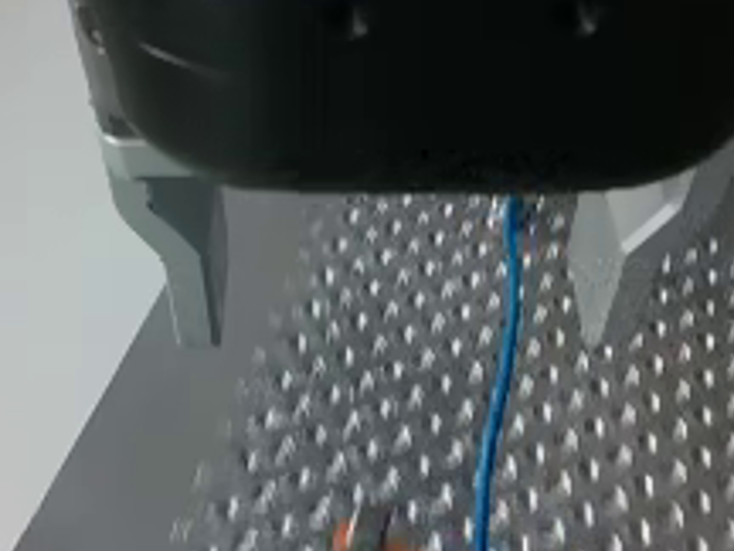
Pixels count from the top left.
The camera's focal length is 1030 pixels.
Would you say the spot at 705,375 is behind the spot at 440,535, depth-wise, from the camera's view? Yep.
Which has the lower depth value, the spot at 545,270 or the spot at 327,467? The spot at 327,467.
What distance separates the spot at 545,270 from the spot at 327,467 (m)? Approximately 0.15 m.
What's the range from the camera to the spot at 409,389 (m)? Approximately 0.40 m.
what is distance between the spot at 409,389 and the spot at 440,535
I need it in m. Approximately 0.06 m.
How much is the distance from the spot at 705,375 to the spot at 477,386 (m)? Approximately 0.10 m.
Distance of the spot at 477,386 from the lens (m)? Approximately 0.41 m.
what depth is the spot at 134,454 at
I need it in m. Approximately 0.37 m.
